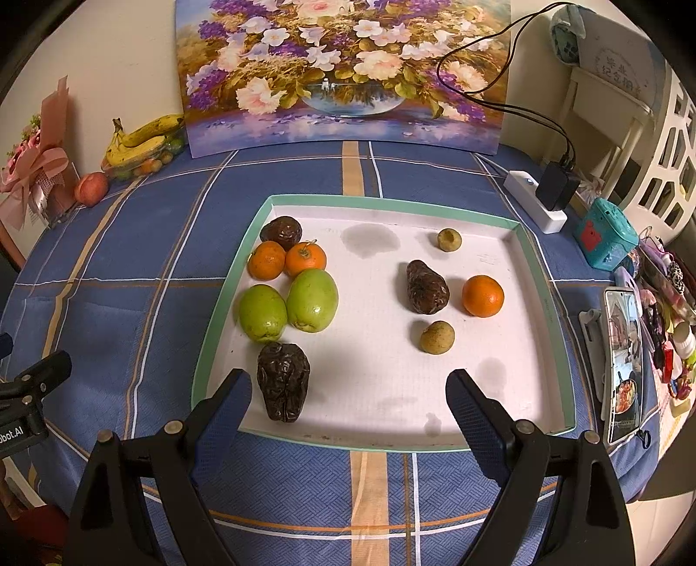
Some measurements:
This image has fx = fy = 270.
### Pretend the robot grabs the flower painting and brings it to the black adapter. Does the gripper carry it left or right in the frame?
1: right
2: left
1

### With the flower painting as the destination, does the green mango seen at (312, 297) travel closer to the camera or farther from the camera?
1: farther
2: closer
1

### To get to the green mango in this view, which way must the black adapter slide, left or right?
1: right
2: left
2

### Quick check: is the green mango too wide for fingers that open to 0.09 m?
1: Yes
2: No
2

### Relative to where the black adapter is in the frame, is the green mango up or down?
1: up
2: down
2

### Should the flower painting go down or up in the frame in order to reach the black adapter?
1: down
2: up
1

